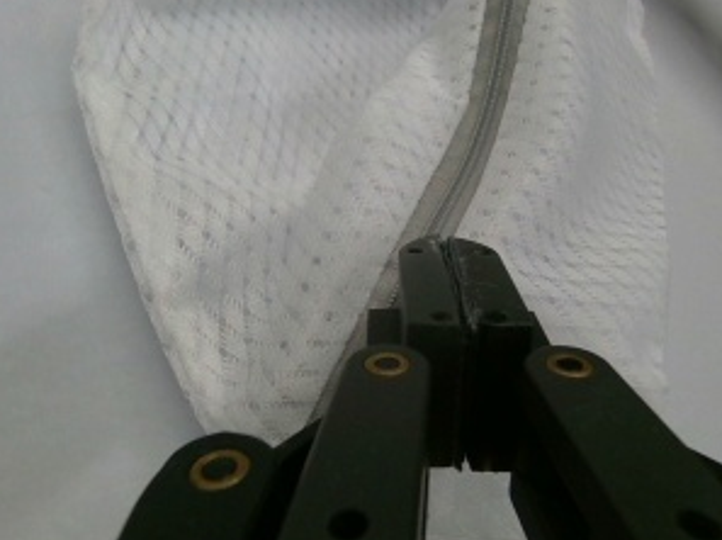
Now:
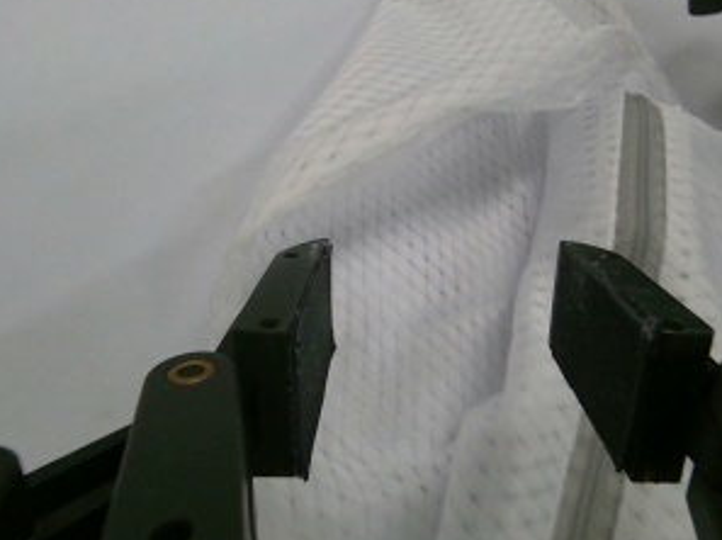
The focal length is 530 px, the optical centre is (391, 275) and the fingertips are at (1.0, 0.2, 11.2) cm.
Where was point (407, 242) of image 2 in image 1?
[310, 28]
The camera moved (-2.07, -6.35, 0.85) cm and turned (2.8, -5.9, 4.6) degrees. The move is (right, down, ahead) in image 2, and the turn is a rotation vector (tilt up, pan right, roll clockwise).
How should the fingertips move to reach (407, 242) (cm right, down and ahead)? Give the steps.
Same point in image 1: (310, 28)
Lens distortion: small
Corrected for the turn = (310, 28) rotated by (-2.8, 5.9, -4.6) degrees = (348, 66)
Disparity in y = 66 - 242 = -176 px
Pixels from centre = 66 - 275 = -209 px
Depth = (focal length * move down - pixels from centre * move ahead) / disparity = (530 * (-6.35) - (-209) * 0.85) / (-176) = (-3365.5 - (-177.65)) / (-176) = -3187.85 / (-176) = 18.1 cm
Right of the camera = (x - centre x) * depth / focal length = (407 - 391) * 18.1 / 530 = 0.5 cm
Down from the camera = (y - centre y) * depth / focal length = (242 - 275) * 18.1 / 530 = -1.1 cm
From the fingertips = (right, down, depth) - fingertips = (0.5, -1.1, 18.1) - (1.0, 0.2, 11.2) = (-0.5, -1.3, 6.9) cm
Would closing now pinch that exact spot? no
